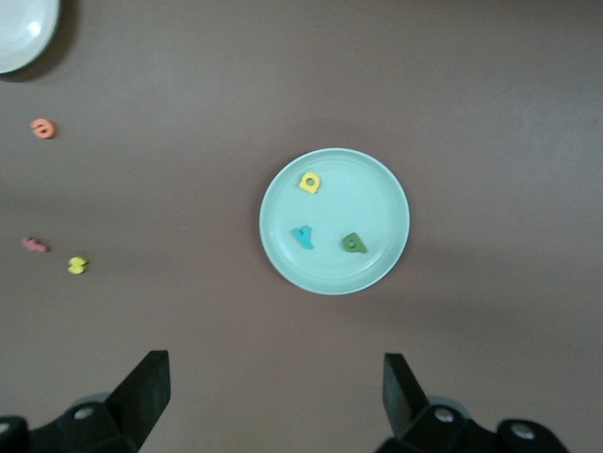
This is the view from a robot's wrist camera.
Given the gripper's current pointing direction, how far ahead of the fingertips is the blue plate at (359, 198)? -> 34.1 cm
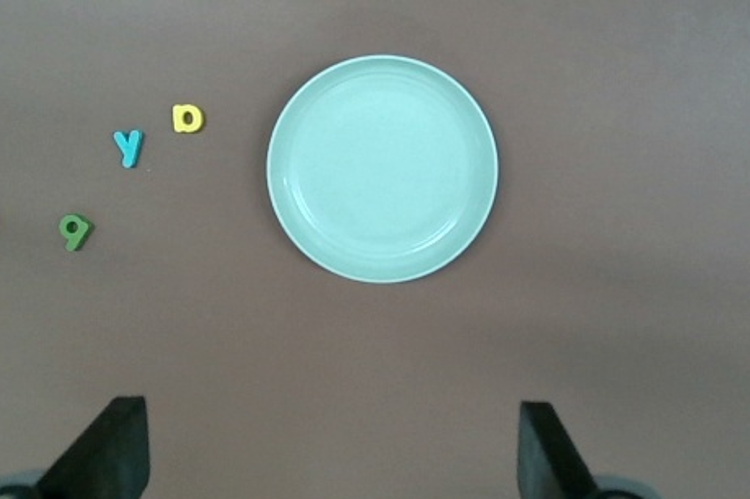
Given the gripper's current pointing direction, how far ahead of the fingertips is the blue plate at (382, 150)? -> 40.3 cm
